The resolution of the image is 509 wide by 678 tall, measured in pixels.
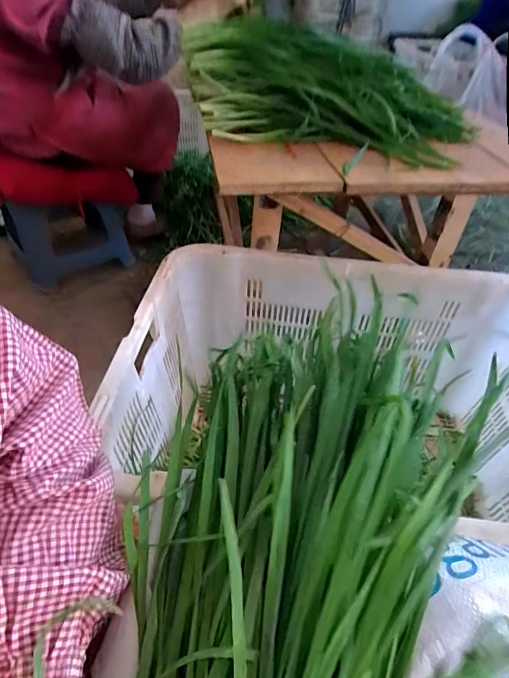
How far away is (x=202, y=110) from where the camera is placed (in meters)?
0.711

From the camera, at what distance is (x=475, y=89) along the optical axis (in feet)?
3.124

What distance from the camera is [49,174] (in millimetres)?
1023

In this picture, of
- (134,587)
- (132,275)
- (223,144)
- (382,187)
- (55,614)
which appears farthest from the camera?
(132,275)

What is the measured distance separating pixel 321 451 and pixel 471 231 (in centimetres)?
105.6

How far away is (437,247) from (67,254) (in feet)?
3.388

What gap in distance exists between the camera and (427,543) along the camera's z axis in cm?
25.9

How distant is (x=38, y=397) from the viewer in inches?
10.50

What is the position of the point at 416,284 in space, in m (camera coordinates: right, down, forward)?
(0.288, -0.096, 0.717)

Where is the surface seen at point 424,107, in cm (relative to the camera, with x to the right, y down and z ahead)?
(29.4, -40.1, 69.7)

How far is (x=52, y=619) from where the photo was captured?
21.5 centimetres

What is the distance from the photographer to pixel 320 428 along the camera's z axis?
0.310 meters

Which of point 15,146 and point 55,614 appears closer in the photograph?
point 55,614

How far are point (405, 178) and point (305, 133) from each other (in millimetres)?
199

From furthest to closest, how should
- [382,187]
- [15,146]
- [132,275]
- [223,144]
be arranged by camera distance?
1. [132,275]
2. [15,146]
3. [223,144]
4. [382,187]

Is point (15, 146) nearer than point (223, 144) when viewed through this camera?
No

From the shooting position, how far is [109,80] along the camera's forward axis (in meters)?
0.921

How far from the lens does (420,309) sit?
2.419 ft

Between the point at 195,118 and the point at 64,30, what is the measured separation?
0.677m

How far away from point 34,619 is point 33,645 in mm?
12

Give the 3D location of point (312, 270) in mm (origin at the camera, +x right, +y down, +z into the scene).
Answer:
(104, -123, 723)

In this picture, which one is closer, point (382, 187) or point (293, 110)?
point (382, 187)

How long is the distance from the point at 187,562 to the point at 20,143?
42.68 inches
